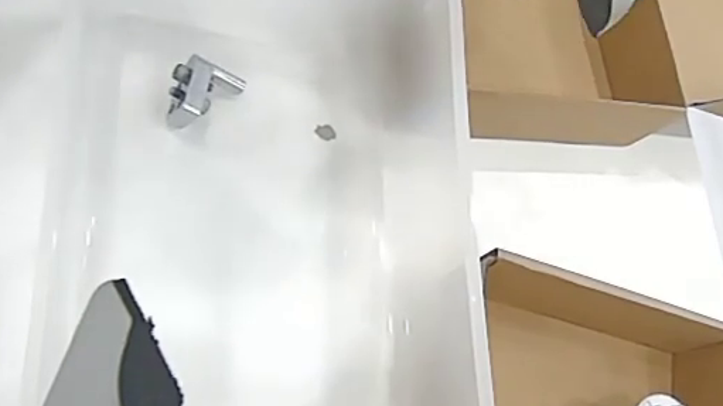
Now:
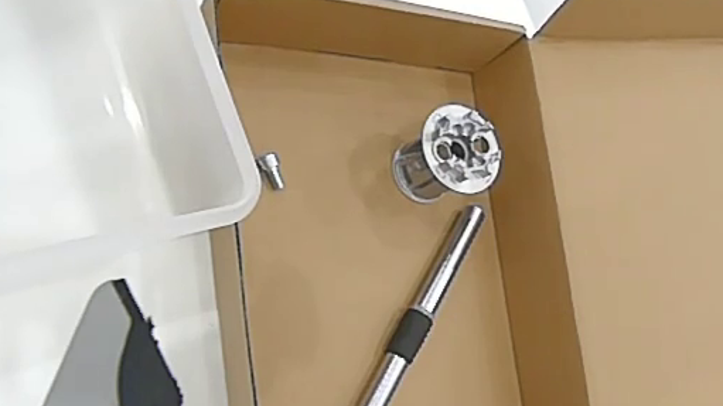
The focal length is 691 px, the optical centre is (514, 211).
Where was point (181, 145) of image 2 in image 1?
[427, 395]
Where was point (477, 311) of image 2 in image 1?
out of view
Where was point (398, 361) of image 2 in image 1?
out of view
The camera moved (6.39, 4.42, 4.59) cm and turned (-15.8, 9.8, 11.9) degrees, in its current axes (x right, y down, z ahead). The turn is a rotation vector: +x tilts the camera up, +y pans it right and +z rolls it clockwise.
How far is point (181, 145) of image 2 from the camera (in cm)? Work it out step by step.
Match in image 1: (427, 395)
Lens distortion: small
With the camera's turn undone = (427, 395) rotated by (15.8, -9.8, -11.9) degrees = (330, 230)
Disparity in x = 330 - 181 = 149 px
Pixels from centre = 330 - 514 = -184 px
Depth = (focal length * move right - pixels from centre * move ahead) / disparity = (691 * 6.39 - (-184) * 4.59) / 149 = (4415.49 - (-844.56)) / 149 = 5260.05 / 149 = 35.3 cm
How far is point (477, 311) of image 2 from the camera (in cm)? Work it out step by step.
Match in image 1: out of view, so can't triangulate
Depth: about 47.8 cm
